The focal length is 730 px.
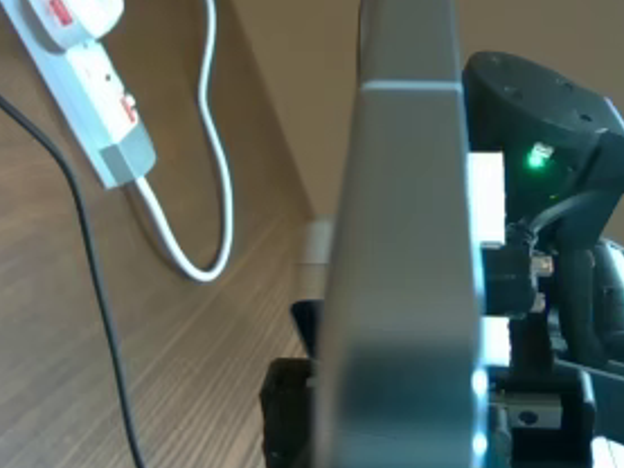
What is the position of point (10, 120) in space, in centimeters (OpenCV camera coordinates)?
(-18.0, -6.9, 45.8)

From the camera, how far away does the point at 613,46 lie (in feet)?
2.709

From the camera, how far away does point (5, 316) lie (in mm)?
407

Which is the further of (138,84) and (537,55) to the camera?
(537,55)

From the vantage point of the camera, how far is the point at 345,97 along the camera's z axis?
3.000 ft

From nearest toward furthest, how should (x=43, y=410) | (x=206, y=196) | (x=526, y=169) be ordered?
(x=526, y=169) → (x=43, y=410) → (x=206, y=196)

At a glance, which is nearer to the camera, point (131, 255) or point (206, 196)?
point (131, 255)

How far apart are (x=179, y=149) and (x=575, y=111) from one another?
0.458 meters

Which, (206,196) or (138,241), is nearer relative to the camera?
(138,241)

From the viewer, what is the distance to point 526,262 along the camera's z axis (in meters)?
0.177

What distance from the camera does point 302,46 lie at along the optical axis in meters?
0.907

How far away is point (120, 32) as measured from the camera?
2.038 feet

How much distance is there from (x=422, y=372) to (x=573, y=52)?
0.868m

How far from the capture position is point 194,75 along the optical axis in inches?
28.93

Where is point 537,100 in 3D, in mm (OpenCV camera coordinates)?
(77, -46, 241)

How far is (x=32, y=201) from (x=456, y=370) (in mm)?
434

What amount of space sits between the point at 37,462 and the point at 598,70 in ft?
2.374

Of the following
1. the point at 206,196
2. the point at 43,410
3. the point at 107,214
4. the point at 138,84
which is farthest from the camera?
the point at 206,196

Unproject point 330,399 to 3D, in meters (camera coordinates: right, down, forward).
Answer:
(0.002, 0.013, 0.061)

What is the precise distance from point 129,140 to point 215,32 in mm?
294

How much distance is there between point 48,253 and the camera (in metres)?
0.454

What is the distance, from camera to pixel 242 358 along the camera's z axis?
654 millimetres

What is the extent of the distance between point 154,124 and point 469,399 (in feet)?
1.958
